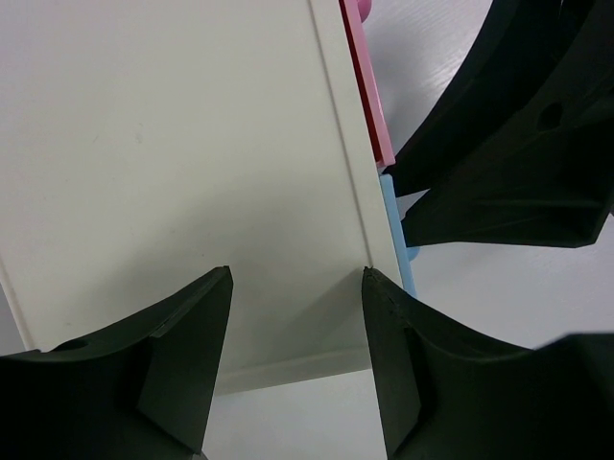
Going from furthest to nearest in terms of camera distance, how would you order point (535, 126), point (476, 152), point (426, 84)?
1. point (426, 84)
2. point (476, 152)
3. point (535, 126)

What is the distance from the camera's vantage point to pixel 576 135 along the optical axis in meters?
0.12

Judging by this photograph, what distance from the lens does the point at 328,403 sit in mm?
333

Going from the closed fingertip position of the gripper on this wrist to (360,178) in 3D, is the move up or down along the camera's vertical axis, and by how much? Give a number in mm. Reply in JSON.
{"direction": "up", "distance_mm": 38}

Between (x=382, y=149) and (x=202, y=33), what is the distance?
0.262 ft

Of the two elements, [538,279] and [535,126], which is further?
[538,279]

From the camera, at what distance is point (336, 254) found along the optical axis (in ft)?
0.48

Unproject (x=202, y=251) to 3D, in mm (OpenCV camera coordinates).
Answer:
(-43, 9, 151)

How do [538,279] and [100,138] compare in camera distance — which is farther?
[538,279]

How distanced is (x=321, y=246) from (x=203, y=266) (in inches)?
1.92

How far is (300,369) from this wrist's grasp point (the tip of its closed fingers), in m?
0.04

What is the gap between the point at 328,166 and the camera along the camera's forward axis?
5.55 inches

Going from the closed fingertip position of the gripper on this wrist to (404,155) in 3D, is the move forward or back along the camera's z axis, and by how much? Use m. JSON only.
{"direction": "forward", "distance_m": 0.027}

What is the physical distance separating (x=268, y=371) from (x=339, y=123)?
0.340ft

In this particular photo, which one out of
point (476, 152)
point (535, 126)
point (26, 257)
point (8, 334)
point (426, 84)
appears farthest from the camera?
point (8, 334)

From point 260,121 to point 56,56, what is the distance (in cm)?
8.5

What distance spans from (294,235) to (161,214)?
5.4 cm

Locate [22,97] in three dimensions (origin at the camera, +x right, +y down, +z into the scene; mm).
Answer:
(-117, -54, 151)

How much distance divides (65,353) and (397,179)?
15.5 centimetres

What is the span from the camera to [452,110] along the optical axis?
6.25 inches

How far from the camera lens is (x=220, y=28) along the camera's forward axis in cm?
13.8

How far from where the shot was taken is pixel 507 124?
0.12 metres

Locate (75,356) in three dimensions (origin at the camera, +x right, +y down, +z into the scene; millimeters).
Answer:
(-40, 21, 63)

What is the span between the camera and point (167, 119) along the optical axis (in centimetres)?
14.5

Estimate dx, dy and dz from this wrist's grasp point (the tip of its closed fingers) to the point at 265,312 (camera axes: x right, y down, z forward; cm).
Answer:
(-1.2, 1.5, 0.3)

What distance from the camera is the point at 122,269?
156 millimetres

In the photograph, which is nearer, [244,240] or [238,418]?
[244,240]
